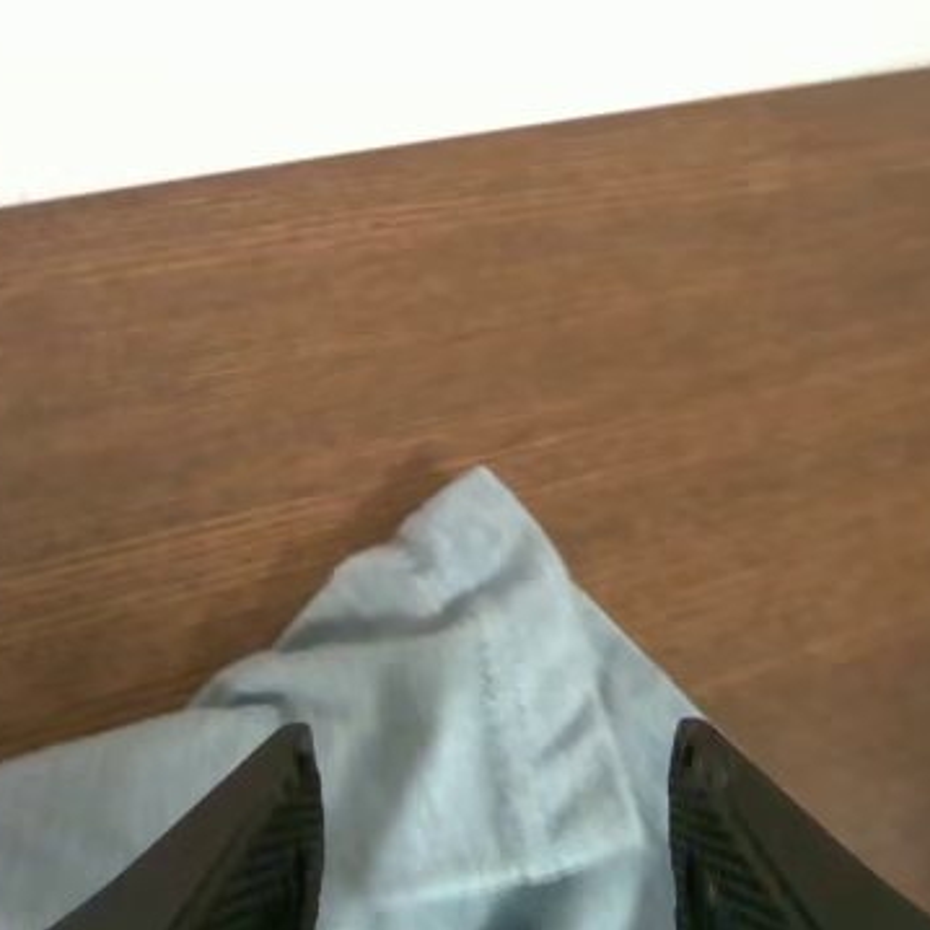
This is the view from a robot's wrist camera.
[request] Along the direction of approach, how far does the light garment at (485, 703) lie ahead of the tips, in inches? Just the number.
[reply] 1.4
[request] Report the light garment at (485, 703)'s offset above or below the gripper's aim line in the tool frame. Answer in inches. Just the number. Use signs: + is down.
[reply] 0.9
